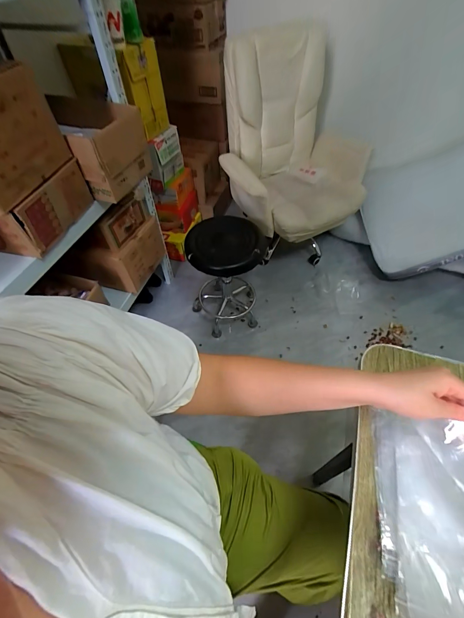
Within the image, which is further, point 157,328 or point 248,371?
point 248,371

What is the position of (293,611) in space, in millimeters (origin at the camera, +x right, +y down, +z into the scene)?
(180, 888, 836)

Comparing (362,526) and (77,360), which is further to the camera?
(362,526)

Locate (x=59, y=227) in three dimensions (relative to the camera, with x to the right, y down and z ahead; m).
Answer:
(-0.511, -0.242, 0.845)

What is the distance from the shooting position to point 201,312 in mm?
1538

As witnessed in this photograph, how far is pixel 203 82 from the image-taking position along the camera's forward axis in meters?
2.189

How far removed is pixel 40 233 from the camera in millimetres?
760

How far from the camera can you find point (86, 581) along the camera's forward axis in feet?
0.619

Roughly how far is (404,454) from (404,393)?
0.128m

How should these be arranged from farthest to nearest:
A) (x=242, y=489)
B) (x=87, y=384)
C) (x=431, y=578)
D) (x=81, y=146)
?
(x=81, y=146)
(x=242, y=489)
(x=431, y=578)
(x=87, y=384)

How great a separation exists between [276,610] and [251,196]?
4.814 feet

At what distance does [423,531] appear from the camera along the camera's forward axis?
352 millimetres

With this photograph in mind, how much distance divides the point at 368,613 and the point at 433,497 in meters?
0.156

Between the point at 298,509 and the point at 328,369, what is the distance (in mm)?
339

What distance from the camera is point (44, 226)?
0.765 m

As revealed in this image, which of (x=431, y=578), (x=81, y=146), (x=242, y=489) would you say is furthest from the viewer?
(x=81, y=146)

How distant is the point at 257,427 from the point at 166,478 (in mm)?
981

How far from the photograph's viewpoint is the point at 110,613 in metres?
0.194

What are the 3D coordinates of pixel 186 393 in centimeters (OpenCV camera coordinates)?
(-5.3, 9.9, 33.5)

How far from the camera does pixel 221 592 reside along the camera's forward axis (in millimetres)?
255

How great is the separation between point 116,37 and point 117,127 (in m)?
0.708

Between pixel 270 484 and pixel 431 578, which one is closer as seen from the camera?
pixel 431 578

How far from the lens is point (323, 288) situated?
1558mm
